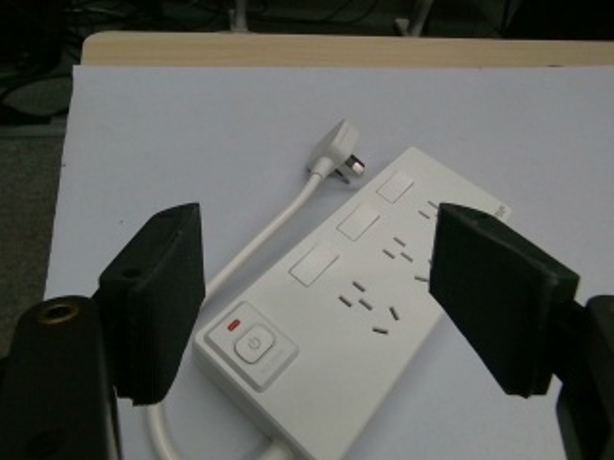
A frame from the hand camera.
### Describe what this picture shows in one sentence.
A white power strip with its cord and plug lies on a white-covered table between two dark gripper fingers.

### How far into the scene is the point at column 233, row 437, counting from the camera? No need to be exact.
20 centimeters

### Now find how far the point at column 8, row 265 is from the plug seen at column 336, row 158. No need to be exact.
95 centimeters

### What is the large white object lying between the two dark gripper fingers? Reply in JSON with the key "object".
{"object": "power strip"}

